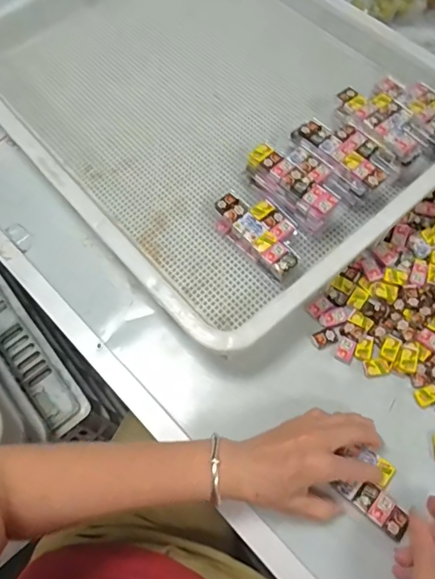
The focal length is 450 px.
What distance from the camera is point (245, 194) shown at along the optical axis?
1.812 ft

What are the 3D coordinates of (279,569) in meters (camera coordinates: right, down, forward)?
(0.056, 0.253, 0.408)

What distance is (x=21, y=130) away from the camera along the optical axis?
1.941 ft

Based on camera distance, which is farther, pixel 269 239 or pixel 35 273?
pixel 35 273

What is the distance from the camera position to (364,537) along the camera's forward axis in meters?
0.407

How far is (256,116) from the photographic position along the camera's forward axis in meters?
0.616

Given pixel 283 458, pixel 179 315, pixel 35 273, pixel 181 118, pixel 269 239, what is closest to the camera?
pixel 283 458

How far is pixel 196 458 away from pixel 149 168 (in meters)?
0.375

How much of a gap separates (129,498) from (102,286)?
0.854 ft

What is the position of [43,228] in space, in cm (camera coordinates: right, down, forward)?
(-22.2, -7.8, 58.4)

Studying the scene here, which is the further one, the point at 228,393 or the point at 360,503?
the point at 228,393

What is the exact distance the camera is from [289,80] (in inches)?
25.32

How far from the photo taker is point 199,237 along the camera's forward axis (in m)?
0.540

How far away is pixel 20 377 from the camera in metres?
0.749

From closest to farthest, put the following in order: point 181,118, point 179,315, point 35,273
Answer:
point 179,315, point 35,273, point 181,118

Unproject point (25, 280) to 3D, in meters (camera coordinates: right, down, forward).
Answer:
(-0.231, -0.012, 0.553)

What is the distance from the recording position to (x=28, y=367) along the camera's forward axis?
2.477 feet

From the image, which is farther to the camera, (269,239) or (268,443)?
(269,239)

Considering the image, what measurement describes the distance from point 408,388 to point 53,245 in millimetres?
450

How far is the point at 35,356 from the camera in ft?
2.496

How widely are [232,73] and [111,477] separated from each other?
56.2 centimetres

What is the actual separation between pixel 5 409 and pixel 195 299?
29.8 centimetres

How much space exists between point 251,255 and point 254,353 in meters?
0.110
